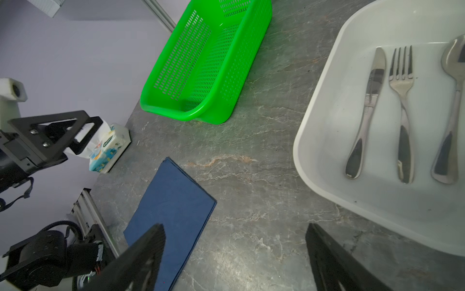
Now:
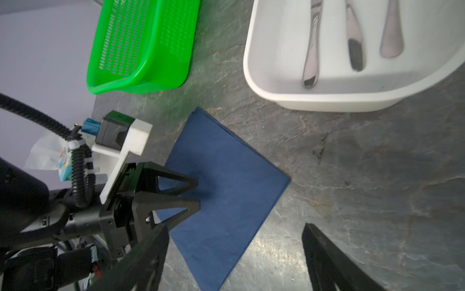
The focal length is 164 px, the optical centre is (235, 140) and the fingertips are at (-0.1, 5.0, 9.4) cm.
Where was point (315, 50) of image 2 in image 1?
[363, 144]
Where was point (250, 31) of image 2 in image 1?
[308, 112]
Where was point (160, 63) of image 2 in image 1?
[213, 107]
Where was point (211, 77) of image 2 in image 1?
[252, 127]
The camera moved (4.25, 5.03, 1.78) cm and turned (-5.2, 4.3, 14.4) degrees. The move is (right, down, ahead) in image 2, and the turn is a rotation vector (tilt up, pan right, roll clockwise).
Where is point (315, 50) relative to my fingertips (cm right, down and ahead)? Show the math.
Match in image 1: (363, 144)
Lens distortion: small, but non-square pixels can throw off triangulation
Estimated depth: about 20.4 cm
Right of the camera: about 10.1 cm
Down from the camera: about -10.4 cm
Offset = (right, down, depth) - fingertips = (10.1, -10.4, 20.4) - (-0.1, 5.0, 9.4) = (10.2, -15.4, 11.0) cm
Is that point where the fingertips would close? no
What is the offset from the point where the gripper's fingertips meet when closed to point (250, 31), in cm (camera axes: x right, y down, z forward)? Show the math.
Match in image 1: (308, 112)
Lens distortion: small, but non-square pixels can throw off triangulation
Estimated depth: about 18.1 cm
Right of the camera: about 1.7 cm
Down from the camera: about -11.3 cm
Offset = (right, down, depth) - fingertips = (1.7, -11.3, 18.1) - (-0.1, 5.0, 9.4) = (1.8, -16.3, 8.7) cm
Is that point where the fingertips would close? no
